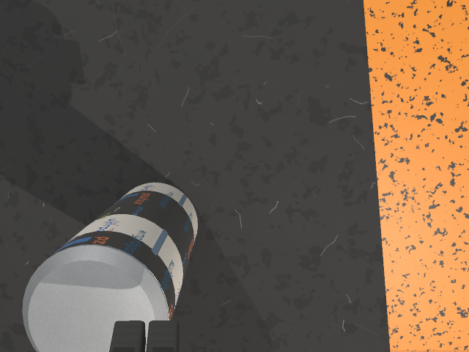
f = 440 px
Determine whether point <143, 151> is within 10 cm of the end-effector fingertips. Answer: Nope
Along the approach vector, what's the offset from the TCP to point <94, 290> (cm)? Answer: 2.7 cm
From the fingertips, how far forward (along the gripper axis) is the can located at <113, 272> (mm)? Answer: 28 mm
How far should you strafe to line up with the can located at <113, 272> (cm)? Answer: 1.4 cm left
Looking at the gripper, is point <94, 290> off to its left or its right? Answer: Left
